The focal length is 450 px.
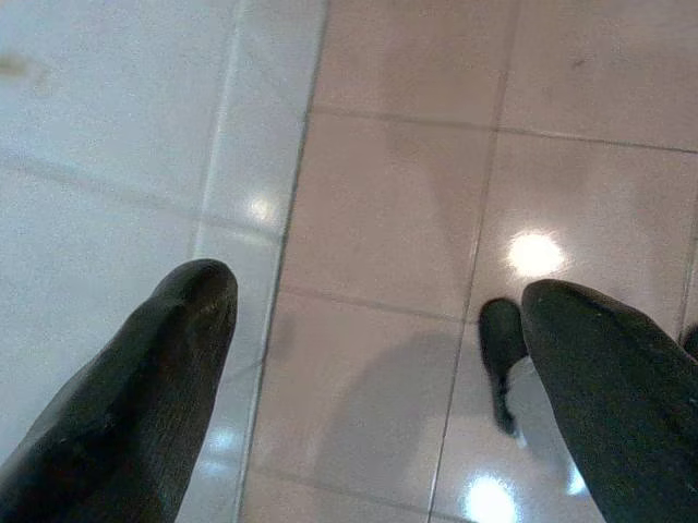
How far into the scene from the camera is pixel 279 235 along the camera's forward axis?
0.663 metres

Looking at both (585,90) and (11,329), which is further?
(585,90)

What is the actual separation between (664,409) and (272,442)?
0.686 metres

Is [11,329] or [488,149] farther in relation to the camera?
[488,149]

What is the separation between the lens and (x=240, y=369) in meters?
0.616

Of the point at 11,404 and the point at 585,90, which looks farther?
the point at 585,90

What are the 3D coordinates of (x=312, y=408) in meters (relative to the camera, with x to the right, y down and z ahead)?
(-0.062, 0.219, 0.668)

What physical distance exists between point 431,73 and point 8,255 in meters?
0.576

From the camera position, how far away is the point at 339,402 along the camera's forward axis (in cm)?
66.3

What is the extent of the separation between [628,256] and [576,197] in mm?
107

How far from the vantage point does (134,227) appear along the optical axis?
328 millimetres

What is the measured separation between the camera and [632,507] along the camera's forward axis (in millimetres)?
67

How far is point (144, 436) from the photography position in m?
0.060

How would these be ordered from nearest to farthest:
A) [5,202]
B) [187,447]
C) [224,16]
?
[187,447] < [5,202] < [224,16]

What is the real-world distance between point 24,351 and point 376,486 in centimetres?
53.7

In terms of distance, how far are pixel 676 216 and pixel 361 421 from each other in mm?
525

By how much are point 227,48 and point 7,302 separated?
29.6 centimetres

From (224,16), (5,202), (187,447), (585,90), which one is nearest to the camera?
(187,447)

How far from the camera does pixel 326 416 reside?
665 millimetres

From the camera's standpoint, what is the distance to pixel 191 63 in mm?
366

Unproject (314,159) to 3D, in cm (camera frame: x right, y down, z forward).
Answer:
(-5.9, -15.8, 67.3)

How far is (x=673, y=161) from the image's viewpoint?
59.7 centimetres

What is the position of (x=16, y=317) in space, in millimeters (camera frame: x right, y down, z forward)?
(-189, 30, 246)
